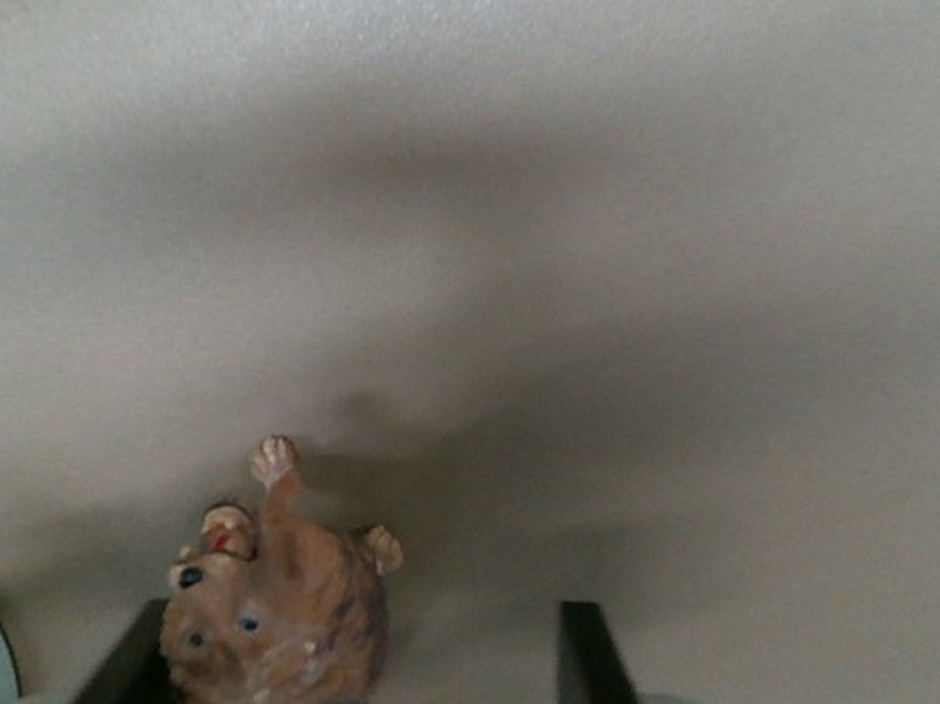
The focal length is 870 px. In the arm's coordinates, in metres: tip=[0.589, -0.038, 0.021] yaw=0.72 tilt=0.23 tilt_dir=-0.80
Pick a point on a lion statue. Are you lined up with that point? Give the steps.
Lion statue: at (277, 649)
Going straight down, the gripper lands at: (373, 639)
Error right in the picture ≈ -0.012 m
Error up in the picture ≈ 0.026 m
Picture right, in the arm's axes = (cos(yaw), sin(yaw)) = (cos(0.72), sin(0.72)) = (0.752, 0.659)
Picture up, in the arm's axes = (-sin(yaw), cos(yaw)) = (-0.659, 0.752)
Move = error right × picture right + error up × picture up = -0.012 × (0.752, 0.659) + 0.026 × (-0.659, 0.752) = (-0.026, 0.012) m
Goal = tip + move = (0.589, -0.038) + (-0.026, 0.012) = (0.563, -0.026) m
Distance to move = √((-0.026)² + 0.012²) = 0.029 m
Lined up (within 0.02 m)? 0.029 ≥ 0.02, so no
